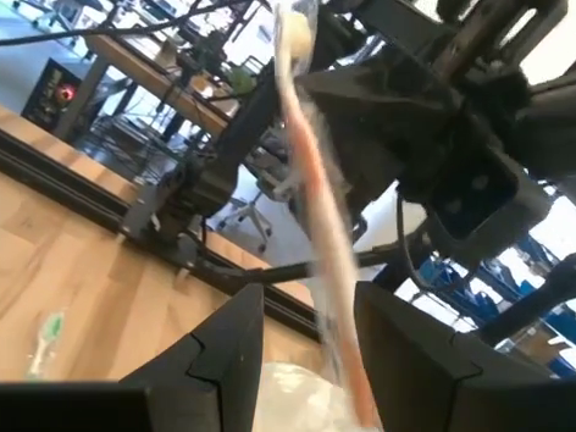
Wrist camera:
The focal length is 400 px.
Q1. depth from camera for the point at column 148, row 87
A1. ~163.2 cm

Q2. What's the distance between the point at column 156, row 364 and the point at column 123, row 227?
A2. ~55.1 cm

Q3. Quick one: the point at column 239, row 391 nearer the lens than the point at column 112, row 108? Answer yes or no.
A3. yes

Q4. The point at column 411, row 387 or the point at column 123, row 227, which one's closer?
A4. the point at column 411, row 387

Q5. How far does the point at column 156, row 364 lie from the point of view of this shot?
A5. ~6.1 cm

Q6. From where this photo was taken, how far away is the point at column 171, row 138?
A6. ~311.1 cm

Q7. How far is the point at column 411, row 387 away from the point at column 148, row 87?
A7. ~176.6 cm

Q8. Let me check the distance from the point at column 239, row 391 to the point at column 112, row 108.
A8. ~286.0 cm

